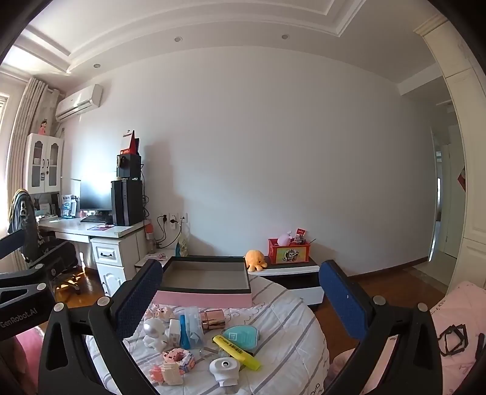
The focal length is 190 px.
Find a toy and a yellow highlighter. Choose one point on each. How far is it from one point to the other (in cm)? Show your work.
Toy: at (254, 258), depth: about 137.5 cm
Yellow highlighter: at (233, 350), depth: about 26.8 cm
Difference across the image: about 16.9 cm
Depth difference = 137.5 - 26.8 = 110.7 cm
Distance = sqrt(difference across the image^2 + depth difference^2) = sqrt(16.9^2 + 110.7^2) = 112.0 cm
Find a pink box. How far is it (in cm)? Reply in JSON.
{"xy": [201, 281], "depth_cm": 58.6}
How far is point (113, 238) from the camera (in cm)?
110.2
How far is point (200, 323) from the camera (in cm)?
31.3
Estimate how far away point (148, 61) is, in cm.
147.6
